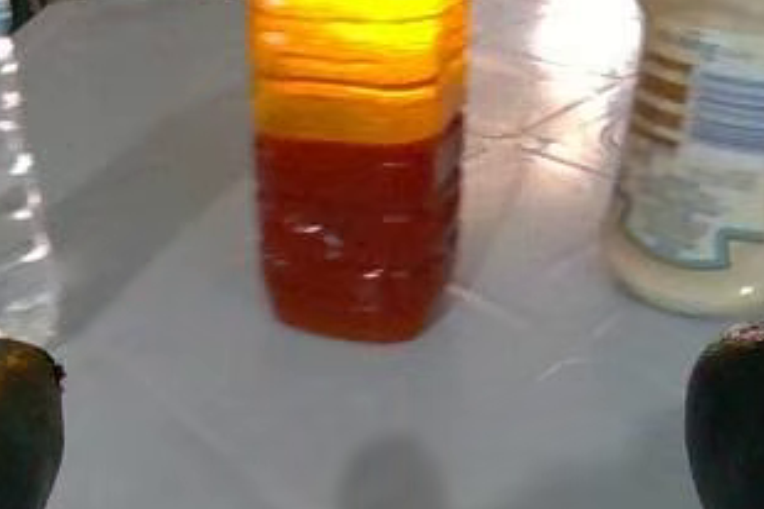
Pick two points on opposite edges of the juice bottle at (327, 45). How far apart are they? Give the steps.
Actual size ≈ 5.7 cm
Endpoints: (248, 45), (468, 45)
Size in pixels = 468 − 248 = 220 px
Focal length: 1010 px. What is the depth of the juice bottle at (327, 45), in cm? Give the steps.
Distance = focal length × actual size ÷ size in pixels = 1010 × 5.7 ÷ 220 = 26.2 cm
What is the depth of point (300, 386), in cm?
27.7
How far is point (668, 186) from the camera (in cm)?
28.0
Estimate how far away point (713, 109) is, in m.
0.262
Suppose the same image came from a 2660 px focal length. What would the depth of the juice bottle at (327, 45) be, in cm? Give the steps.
Distance = focal length × actual size ÷ size in pixels = 2660 × 5.7 ÷ 220 = 68.9 cm
